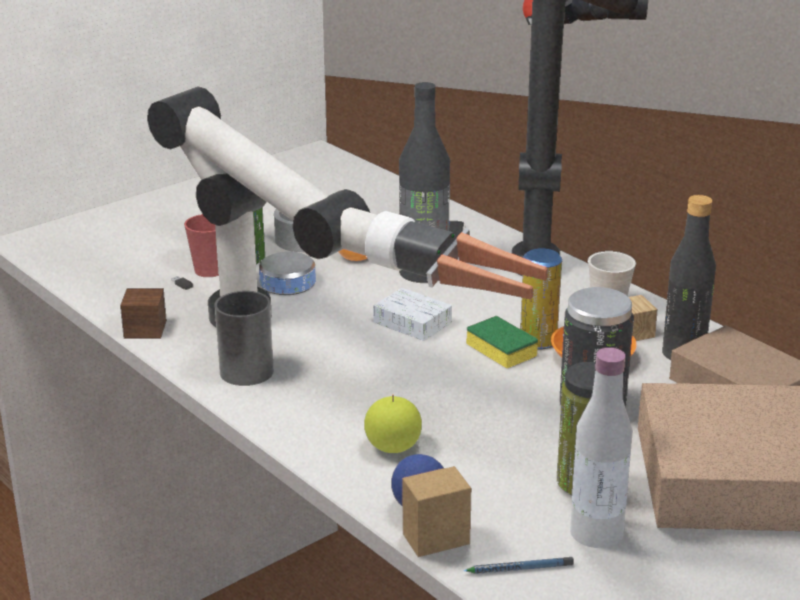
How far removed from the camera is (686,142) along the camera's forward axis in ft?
16.766

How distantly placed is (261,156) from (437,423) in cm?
41.8

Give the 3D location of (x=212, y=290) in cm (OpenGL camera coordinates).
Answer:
(-28.2, 1.4, -209.6)

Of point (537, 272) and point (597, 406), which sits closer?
point (597, 406)

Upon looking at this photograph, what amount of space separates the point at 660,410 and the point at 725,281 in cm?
255.1

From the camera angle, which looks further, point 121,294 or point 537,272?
point 121,294

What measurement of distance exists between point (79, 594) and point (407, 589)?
67.4 centimetres

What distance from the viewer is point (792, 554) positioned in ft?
5.050

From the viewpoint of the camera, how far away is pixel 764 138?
5.144m

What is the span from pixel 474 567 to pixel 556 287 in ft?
1.683

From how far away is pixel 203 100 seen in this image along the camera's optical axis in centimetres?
191.6

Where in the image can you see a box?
(732, 361)

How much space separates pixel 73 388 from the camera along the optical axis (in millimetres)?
2470

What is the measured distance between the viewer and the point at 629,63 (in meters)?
5.369

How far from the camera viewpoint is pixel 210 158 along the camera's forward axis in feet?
6.148

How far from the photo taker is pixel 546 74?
1925 mm

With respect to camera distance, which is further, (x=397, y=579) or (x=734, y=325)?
(x=734, y=325)

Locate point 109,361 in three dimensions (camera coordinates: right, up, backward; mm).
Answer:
(-521, -110, -2500)
